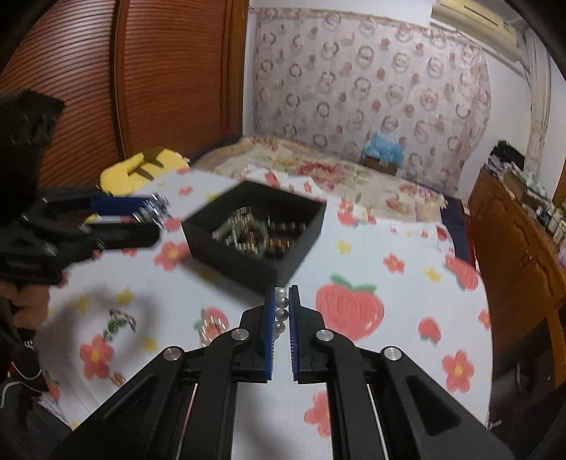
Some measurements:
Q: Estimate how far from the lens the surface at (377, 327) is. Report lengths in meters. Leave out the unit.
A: 0.203
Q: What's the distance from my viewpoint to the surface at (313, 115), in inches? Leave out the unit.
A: 73.4
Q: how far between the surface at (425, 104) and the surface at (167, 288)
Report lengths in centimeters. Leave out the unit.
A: 214.6
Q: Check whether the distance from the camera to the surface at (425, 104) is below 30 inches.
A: No.
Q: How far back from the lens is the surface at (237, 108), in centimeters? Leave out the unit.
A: 190.0
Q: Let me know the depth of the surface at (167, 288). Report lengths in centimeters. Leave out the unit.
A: 22.6
